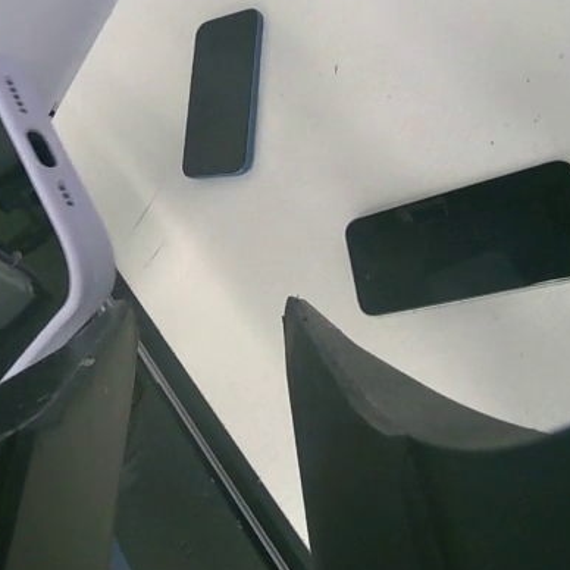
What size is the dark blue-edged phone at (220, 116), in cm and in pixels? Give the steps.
True size: about 14.5 cm
Edge pixels: (216, 176), (228, 14)
Apparent size = sqrt((228 - 216)^2 + (176 - 14)^2) = 162 px
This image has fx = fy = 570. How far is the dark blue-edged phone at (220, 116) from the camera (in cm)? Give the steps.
Distance = focal length * true size / apparent size = 570 * 14.5 / 162 = 51.0 cm
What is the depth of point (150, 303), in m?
0.534
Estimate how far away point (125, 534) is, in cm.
51.3
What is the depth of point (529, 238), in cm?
33.4
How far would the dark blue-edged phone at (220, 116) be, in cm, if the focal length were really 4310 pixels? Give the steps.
Distance = focal length * true size / apparent size = 4310 * 14.5 / 162 = 385.8 cm
